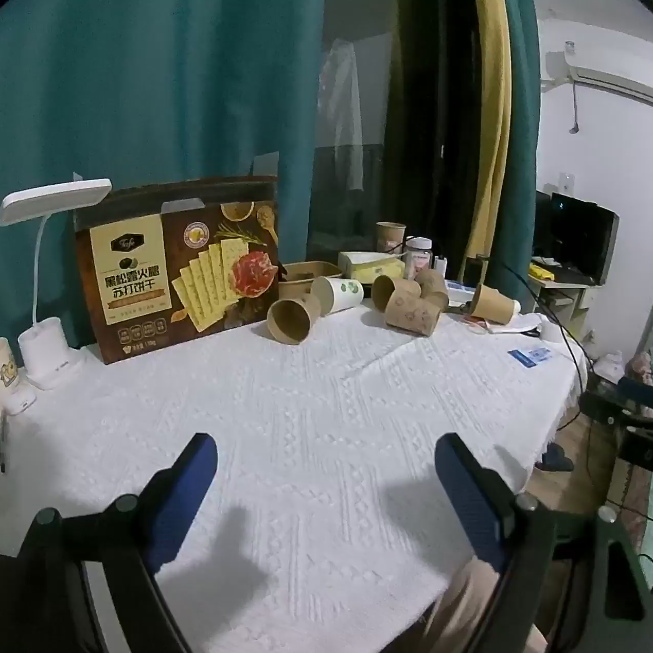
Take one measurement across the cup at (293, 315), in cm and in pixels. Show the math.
Real size ~ 7.2 cm
Edge pixels: (290, 298), (299, 342)
Size in pixels = sqrt((299 - 290)**2 + (342 - 298)**2) = 45 px
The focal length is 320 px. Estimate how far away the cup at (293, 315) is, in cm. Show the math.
Distance from the camera = focal length * real size / size in pixels = 320 * 7.2 / 45 = 51.2 cm
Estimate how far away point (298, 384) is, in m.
0.405
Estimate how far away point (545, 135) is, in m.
1.325
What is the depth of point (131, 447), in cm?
28.6
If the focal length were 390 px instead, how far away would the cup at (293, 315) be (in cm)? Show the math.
Distance from the camera = focal length * real size / size in pixels = 390 * 7.2 / 45 = 62.4 cm
